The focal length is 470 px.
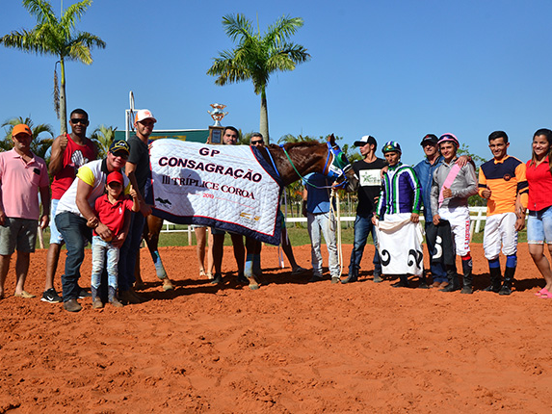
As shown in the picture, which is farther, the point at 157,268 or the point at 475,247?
the point at 475,247

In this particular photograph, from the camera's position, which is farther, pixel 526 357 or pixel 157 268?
pixel 157 268

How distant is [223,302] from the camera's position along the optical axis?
19.5ft

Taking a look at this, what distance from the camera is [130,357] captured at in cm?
391

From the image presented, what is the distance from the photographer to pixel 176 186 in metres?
6.32

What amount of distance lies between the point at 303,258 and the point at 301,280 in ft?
9.94

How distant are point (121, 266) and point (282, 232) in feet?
10.4

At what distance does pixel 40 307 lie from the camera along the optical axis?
18.1 ft

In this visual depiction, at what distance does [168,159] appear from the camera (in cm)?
630

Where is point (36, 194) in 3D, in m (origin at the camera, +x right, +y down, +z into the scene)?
(-3.01, -0.16, 5.94)

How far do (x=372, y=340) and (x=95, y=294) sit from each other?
3.22m

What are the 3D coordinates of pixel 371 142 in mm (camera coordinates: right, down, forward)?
(1456, -978, 7259)

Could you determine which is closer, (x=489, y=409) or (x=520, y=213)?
(x=489, y=409)

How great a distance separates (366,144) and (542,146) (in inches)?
93.8

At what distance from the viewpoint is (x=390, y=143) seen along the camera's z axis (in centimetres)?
699

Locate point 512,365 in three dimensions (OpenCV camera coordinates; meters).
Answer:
(1.85, 1.24, 3.74)

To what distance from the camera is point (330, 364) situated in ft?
12.4

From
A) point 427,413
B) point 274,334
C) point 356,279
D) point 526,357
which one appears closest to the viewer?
point 427,413

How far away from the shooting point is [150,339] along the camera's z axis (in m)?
4.40

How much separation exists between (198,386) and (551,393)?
239 cm

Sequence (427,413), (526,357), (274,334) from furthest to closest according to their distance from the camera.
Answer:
(274,334) > (526,357) > (427,413)

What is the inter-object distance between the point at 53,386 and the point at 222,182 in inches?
145

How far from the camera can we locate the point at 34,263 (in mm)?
10008
